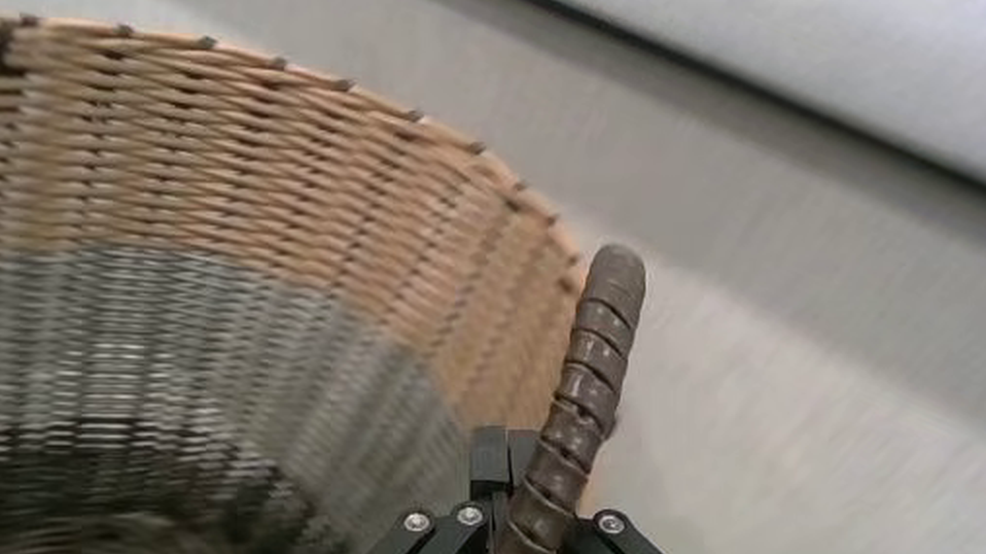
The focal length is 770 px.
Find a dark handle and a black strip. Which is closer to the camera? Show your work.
Dark handle: at (539, 492), depth ≈ 13.2 cm
Black strip: at (985, 185), depth ≈ 38.7 cm
Comparison: 13.2 < 38.7
Closer to the camera: dark handle
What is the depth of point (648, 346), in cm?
52.6
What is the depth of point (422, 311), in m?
0.45
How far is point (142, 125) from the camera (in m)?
0.38
